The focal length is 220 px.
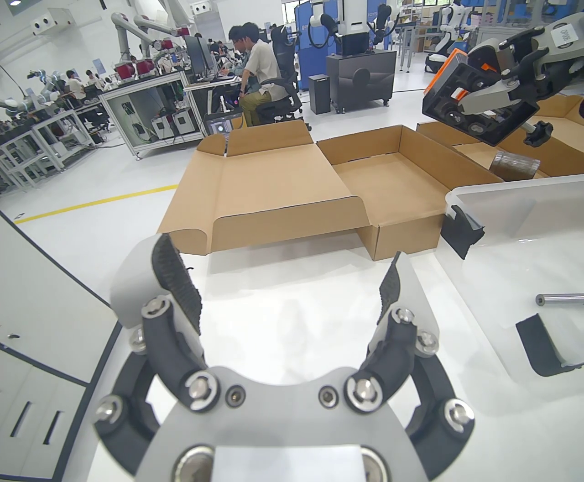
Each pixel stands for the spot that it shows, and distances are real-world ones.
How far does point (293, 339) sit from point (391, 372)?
205 mm

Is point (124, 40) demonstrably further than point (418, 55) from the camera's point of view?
No

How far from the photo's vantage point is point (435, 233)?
0.946ft

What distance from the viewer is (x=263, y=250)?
36.9 centimetres

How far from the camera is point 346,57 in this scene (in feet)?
8.853

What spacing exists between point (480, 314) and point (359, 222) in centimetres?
17.3

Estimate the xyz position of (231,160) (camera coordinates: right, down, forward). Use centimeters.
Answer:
(-10.9, -17.7, 46.3)

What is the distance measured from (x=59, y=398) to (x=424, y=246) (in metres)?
1.294

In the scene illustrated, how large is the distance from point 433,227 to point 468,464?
0.244m

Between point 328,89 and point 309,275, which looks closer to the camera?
point 309,275

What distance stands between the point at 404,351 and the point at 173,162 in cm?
316.2

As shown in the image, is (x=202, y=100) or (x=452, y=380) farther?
(x=202, y=100)

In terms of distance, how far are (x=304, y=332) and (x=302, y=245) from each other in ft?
0.472

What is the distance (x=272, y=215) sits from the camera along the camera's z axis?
0.239 m

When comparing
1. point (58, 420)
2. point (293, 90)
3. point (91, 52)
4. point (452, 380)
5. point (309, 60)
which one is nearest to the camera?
point (452, 380)

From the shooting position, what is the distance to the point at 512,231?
0.282 metres

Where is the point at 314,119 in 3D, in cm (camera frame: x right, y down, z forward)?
(46.3, -177.9, 308.8)

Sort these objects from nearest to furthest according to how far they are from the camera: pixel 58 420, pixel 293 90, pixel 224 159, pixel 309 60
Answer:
pixel 224 159
pixel 58 420
pixel 293 90
pixel 309 60

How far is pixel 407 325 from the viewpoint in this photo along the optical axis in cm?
7.9

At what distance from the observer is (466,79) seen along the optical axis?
20.9cm

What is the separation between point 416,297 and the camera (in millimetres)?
89

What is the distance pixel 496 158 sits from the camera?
0.375 metres

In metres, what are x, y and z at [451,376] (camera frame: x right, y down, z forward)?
(0.169, 0.132, 0.204)
